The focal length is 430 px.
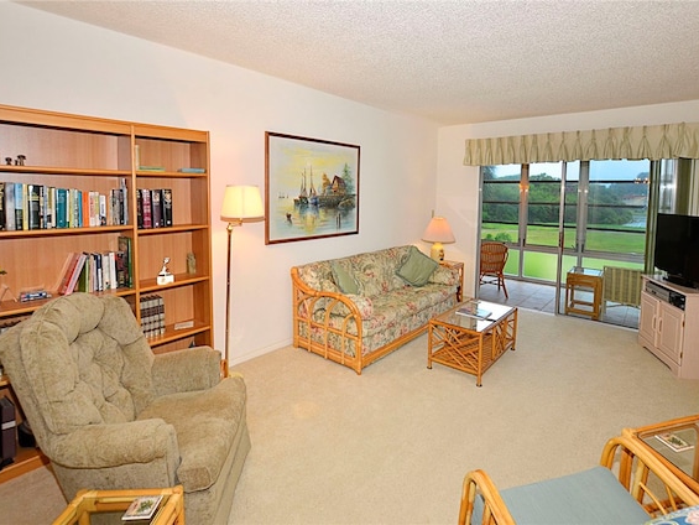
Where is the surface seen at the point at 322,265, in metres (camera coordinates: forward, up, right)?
(4.63, -0.03, -0.29)

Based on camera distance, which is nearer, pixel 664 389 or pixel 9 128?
pixel 9 128

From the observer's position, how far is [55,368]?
1.86 meters

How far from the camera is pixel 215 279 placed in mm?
3853

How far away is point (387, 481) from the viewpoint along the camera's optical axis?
8.12 ft

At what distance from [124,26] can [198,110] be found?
0.77 metres

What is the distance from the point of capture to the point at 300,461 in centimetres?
266

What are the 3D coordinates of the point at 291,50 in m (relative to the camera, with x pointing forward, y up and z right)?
(3.30, 1.63, -0.44)

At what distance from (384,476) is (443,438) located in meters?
0.58

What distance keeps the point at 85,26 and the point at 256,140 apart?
1.51 m

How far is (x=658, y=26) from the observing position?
2683 millimetres

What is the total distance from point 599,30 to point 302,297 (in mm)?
3282

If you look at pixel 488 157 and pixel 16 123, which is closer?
pixel 16 123

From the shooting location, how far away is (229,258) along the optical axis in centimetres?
356

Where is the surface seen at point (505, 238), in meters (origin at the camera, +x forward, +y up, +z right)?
(7.26, 0.41, 2.67)

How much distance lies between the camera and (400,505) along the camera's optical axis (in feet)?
7.47

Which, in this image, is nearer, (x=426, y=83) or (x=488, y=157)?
(x=426, y=83)

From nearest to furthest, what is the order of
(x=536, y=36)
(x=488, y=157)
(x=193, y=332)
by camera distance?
1. (x=536, y=36)
2. (x=193, y=332)
3. (x=488, y=157)

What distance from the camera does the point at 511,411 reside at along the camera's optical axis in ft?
10.7

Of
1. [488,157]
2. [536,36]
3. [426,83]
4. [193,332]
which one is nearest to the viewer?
[536,36]

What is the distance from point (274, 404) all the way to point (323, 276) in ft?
5.11

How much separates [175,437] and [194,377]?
73cm

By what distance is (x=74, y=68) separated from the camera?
2.89 metres
